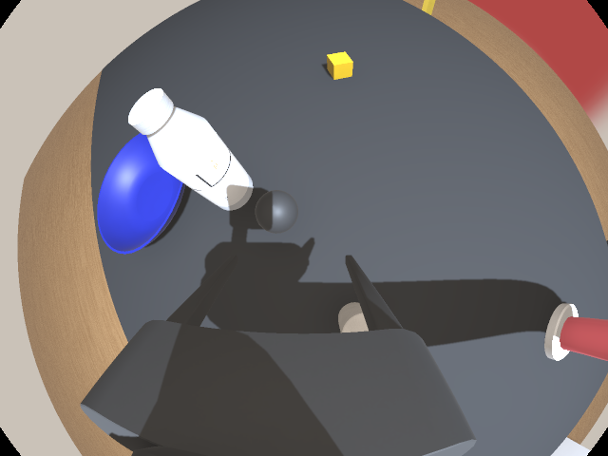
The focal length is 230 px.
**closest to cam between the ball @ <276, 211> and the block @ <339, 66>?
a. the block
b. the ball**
b

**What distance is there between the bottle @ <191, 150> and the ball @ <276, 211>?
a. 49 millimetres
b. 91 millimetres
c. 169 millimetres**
b

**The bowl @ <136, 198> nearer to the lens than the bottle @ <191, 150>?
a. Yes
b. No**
b

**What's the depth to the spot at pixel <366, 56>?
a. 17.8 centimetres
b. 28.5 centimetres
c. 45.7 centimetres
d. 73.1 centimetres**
b

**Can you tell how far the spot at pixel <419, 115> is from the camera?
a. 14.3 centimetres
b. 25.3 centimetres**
b

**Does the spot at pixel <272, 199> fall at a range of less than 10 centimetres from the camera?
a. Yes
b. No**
b

